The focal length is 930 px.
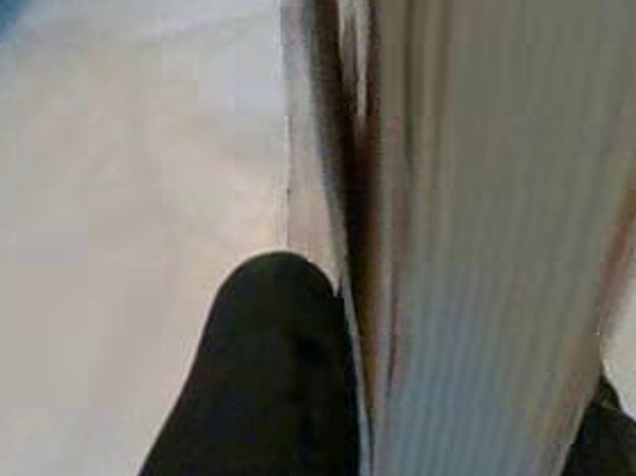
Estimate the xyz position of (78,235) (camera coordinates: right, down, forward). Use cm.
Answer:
(-7.3, -0.1, 28.0)

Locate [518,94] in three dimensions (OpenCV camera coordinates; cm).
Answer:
(1.3, -0.9, 6.1)

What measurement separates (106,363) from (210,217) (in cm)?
5.5

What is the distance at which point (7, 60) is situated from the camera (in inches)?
13.54

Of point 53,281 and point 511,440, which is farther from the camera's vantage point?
point 53,281

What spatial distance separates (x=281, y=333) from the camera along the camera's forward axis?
0.074 metres

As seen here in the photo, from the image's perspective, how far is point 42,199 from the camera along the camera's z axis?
0.293 metres

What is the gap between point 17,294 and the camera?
268mm

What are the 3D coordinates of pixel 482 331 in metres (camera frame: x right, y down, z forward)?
(0.010, 0.006, 0.058)

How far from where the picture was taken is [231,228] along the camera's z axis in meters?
0.272

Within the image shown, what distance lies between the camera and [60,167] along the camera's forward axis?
11.86 inches

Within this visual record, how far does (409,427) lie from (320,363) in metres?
0.012

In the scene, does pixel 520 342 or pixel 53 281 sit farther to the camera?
pixel 53 281

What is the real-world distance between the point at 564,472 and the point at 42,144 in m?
0.273

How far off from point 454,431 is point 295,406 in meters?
0.012

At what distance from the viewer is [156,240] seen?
0.897 ft

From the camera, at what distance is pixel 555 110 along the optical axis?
6.1 centimetres

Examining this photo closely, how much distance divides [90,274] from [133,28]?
0.395 feet

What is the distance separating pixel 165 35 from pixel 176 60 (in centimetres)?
1.7

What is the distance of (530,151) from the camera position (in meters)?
0.061
